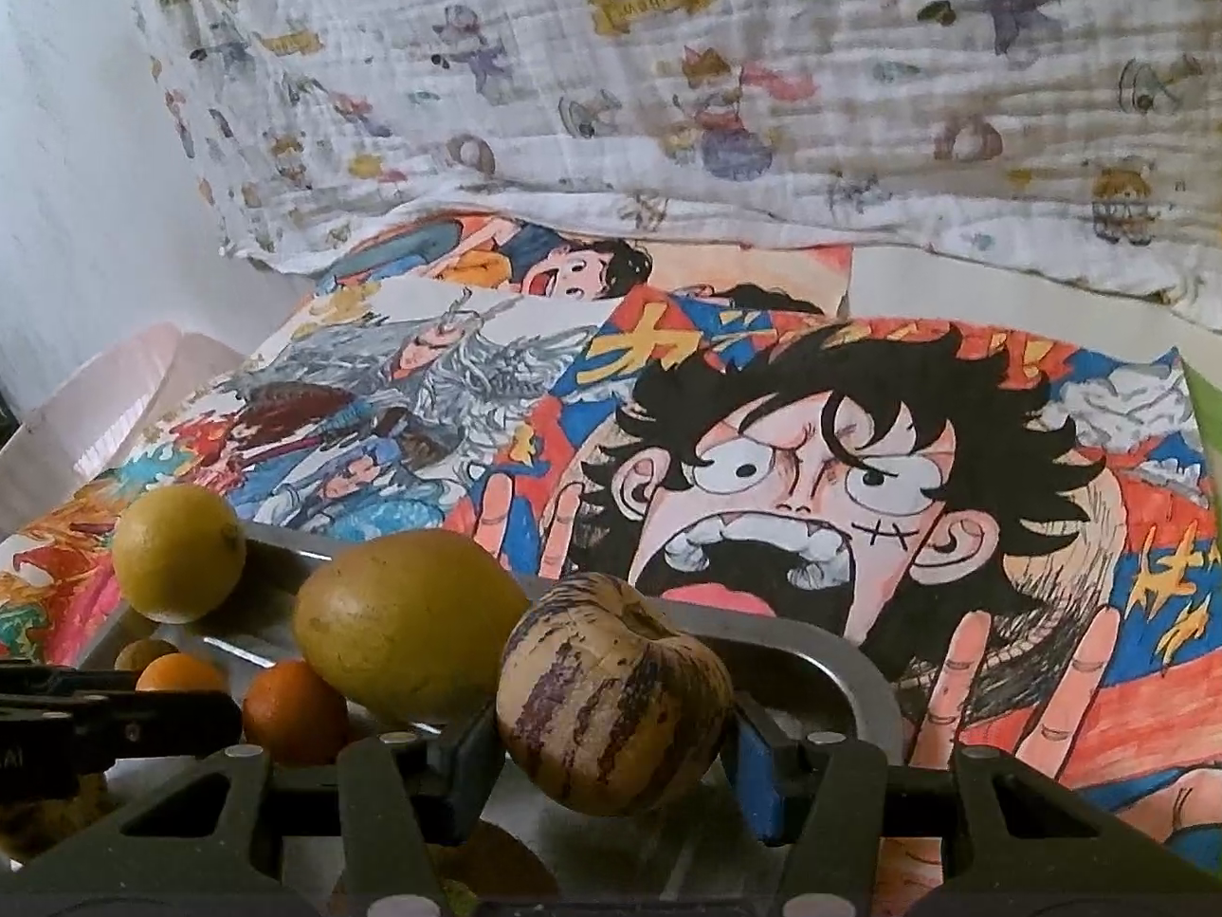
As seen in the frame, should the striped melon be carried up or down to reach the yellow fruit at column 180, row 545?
Up
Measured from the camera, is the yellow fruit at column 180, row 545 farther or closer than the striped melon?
Farther
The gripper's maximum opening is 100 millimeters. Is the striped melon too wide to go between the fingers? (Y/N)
N
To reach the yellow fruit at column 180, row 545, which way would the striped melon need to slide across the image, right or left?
Left
